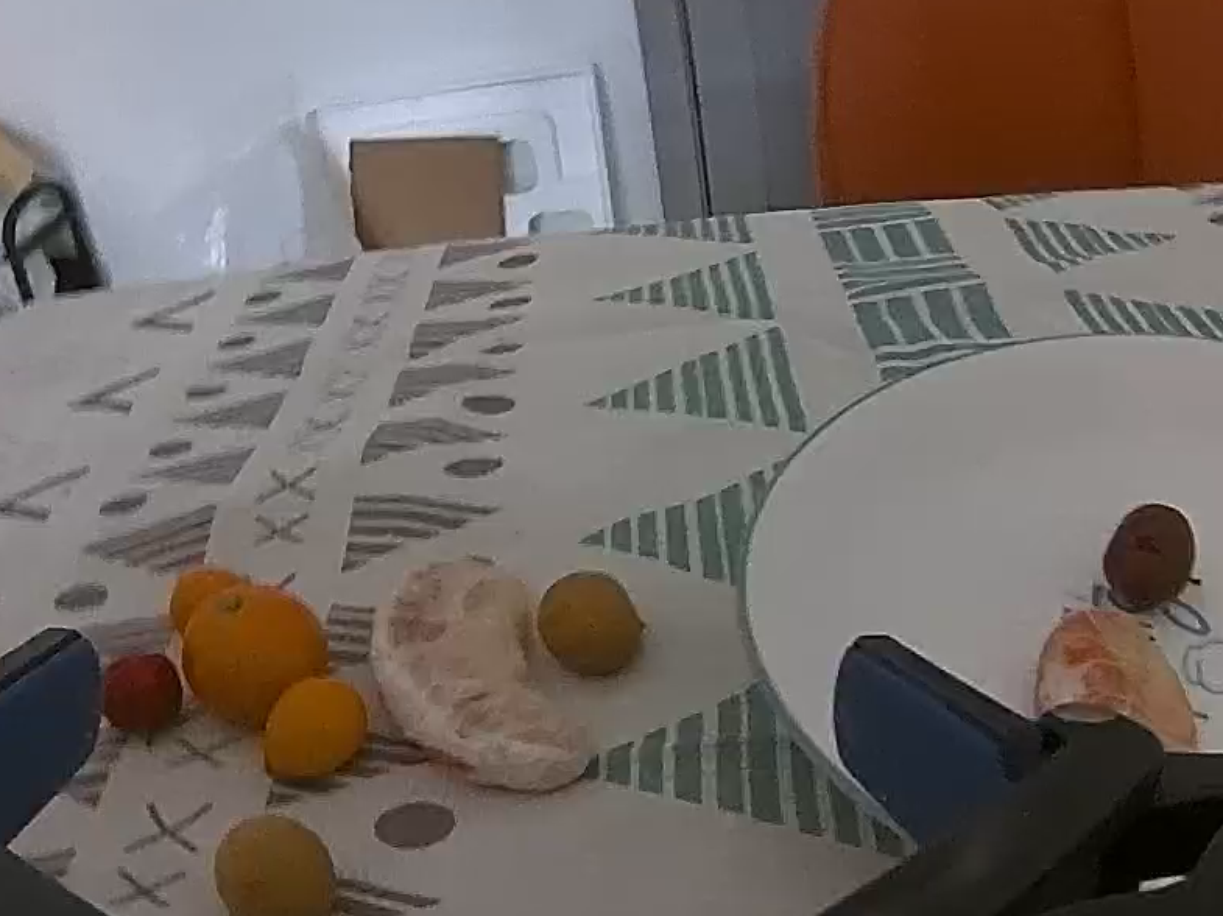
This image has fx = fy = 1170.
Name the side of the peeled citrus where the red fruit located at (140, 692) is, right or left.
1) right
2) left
2) left
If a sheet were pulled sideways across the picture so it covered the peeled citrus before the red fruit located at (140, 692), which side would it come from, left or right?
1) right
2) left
1) right
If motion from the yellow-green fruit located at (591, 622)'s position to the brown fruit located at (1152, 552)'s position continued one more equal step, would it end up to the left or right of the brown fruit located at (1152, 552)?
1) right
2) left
1) right
